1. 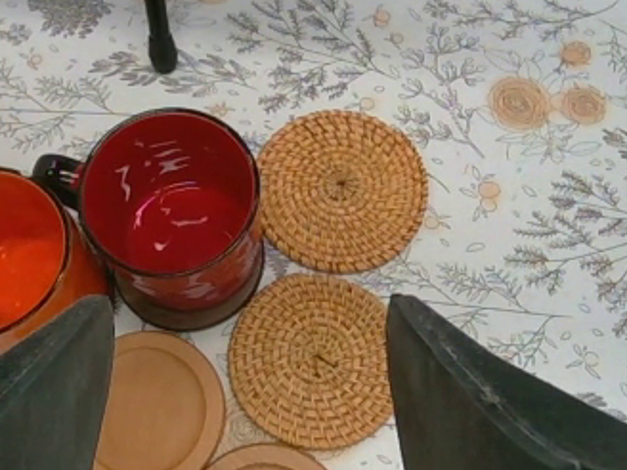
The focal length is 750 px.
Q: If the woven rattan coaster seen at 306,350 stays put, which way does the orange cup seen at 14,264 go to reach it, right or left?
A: right
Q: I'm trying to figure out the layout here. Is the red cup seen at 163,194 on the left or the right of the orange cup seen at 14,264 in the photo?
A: right
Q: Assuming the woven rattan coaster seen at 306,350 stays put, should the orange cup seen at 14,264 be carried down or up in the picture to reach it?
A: down
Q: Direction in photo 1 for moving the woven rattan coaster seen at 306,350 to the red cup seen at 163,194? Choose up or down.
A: up
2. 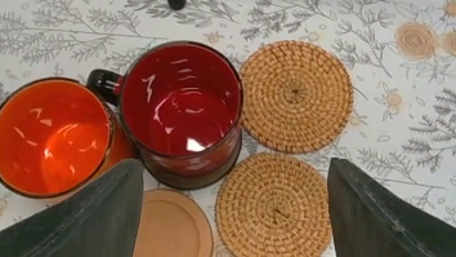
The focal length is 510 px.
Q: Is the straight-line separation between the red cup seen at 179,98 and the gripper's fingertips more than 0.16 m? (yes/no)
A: yes
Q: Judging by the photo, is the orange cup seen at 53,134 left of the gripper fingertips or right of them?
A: left
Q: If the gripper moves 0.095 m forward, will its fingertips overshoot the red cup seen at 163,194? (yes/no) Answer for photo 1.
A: no
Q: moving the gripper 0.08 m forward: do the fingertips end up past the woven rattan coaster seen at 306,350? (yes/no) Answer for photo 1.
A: no
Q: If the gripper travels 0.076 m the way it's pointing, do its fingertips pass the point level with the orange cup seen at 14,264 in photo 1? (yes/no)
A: no
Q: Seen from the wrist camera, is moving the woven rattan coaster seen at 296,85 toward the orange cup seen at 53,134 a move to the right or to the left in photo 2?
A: left
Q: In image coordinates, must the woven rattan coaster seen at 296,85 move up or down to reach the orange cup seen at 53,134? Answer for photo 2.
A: down
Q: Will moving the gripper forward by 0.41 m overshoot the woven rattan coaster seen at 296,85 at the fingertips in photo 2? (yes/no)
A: yes
